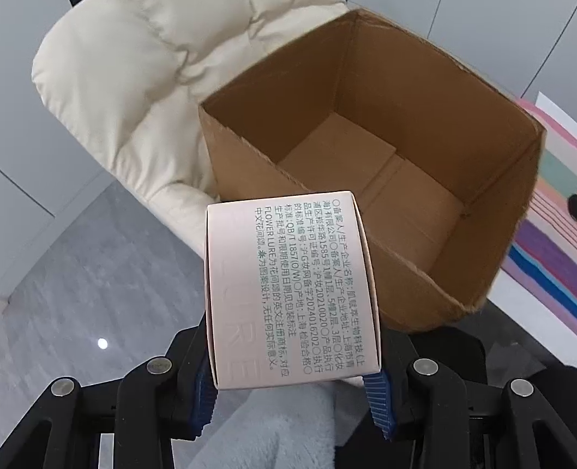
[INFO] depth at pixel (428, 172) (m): 0.51
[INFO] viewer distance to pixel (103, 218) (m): 0.94
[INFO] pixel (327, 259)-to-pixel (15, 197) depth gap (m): 0.60
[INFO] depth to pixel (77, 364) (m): 0.78
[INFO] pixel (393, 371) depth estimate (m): 0.08
